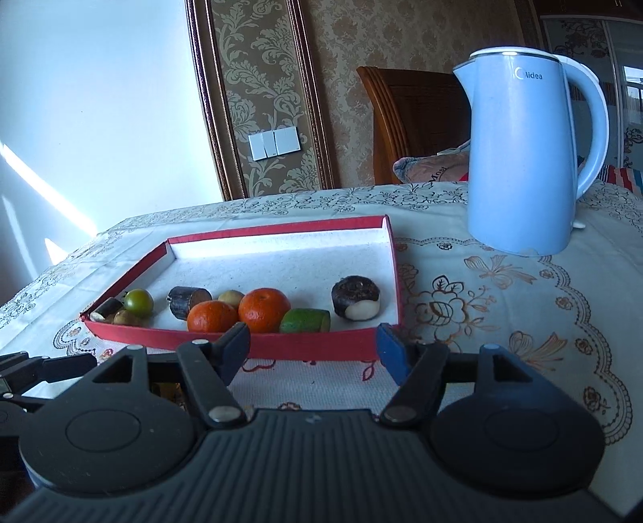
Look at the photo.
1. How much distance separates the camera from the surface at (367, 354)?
I'd say 19.5cm.
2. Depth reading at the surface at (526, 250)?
The surface at (526, 250) sits about 27.0cm away.
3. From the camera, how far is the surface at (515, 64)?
20.1cm.
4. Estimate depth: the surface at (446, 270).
Around 27.8cm.
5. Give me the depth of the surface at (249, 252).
About 38.4cm.
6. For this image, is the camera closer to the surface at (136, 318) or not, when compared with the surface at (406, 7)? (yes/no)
yes
